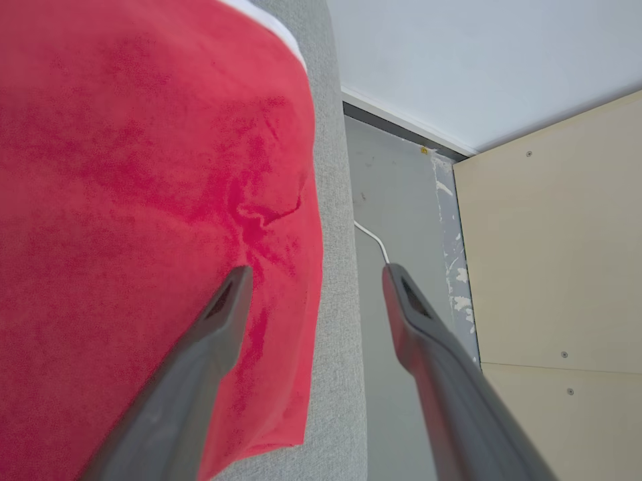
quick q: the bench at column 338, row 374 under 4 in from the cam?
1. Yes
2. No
2
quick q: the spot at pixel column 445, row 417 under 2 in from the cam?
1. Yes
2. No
2
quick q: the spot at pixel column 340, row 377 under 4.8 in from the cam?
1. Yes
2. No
2
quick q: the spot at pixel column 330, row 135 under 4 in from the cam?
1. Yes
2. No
2
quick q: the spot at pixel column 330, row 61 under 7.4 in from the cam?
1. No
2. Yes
1
